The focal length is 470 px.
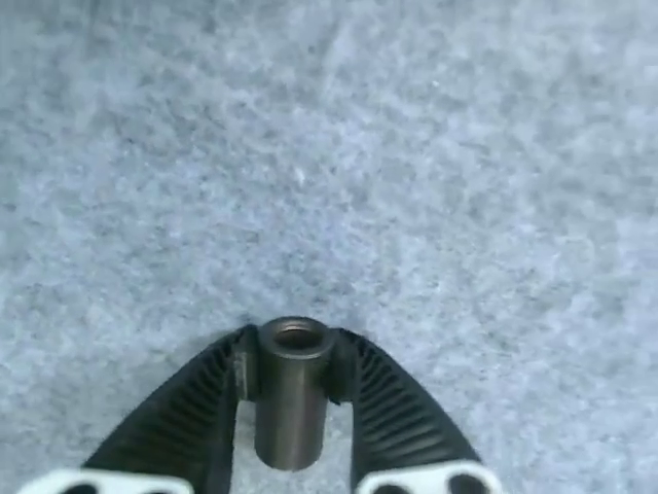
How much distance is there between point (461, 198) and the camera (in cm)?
10.2

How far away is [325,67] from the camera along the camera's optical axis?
9.0 centimetres

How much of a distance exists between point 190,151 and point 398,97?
43 mm

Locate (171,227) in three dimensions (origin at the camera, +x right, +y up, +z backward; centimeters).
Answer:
(-3.3, 0.3, -10.2)

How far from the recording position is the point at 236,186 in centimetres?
9.9

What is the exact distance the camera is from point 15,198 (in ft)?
0.323

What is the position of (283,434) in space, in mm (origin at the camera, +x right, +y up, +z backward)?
(-9, -46, -110)

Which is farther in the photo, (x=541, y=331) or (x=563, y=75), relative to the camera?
(x=541, y=331)

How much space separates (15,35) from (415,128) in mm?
78

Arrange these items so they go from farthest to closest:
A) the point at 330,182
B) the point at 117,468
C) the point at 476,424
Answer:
1. the point at 476,424
2. the point at 330,182
3. the point at 117,468

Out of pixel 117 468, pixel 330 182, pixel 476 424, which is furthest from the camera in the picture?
pixel 476 424

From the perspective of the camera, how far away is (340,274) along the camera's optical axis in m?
0.109

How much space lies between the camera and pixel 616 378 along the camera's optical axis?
12.4 cm

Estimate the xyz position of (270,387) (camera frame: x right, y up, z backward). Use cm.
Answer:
(-1.2, -3.3, -10.6)

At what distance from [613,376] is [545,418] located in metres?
0.021

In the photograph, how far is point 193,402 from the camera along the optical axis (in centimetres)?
9.1

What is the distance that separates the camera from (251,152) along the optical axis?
97 mm

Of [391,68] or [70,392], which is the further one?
[70,392]

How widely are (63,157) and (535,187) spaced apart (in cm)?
9.9

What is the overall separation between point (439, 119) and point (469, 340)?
0.056m

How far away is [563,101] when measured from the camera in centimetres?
9.5

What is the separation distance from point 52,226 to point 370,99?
0.073 meters
